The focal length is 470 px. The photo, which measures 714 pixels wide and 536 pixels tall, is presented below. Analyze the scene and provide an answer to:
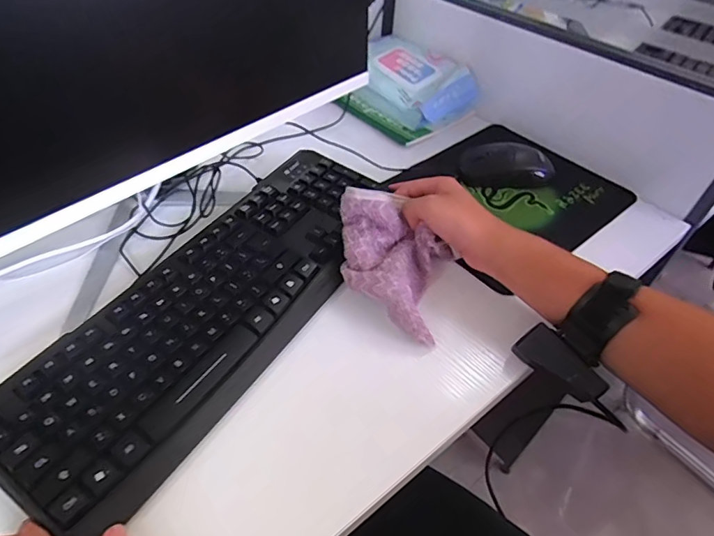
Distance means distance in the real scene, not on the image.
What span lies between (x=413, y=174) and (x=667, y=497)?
1.058 meters

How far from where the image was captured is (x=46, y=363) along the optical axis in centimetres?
36.0

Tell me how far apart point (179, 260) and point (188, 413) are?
0.155 meters

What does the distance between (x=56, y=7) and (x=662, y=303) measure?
853 millimetres

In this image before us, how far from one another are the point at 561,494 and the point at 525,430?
0.424 meters

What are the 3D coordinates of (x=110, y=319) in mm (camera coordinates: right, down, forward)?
(-212, 44, 392)

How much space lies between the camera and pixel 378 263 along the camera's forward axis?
45.1 centimetres

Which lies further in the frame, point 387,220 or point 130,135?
point 130,135

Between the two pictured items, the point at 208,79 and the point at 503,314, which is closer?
the point at 503,314

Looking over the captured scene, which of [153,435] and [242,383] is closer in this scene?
[153,435]

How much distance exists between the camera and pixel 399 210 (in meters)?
0.481

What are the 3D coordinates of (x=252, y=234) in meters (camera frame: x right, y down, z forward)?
(-0.107, -0.034, 0.474)

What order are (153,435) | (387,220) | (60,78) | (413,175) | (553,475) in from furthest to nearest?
(553,475) → (60,78) → (413,175) → (387,220) → (153,435)

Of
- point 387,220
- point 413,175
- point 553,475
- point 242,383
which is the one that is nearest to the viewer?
point 242,383

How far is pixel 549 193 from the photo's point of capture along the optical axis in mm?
576

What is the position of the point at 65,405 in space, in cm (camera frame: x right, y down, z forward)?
(-21.8, 10.3, 33.9)

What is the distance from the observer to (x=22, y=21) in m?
0.676

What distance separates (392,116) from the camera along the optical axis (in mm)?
667

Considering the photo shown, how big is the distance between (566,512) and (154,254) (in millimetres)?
1318

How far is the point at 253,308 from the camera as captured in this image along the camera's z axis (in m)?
0.415

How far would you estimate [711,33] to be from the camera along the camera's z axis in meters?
0.494

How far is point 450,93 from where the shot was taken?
63.9cm

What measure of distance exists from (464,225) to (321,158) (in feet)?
0.695
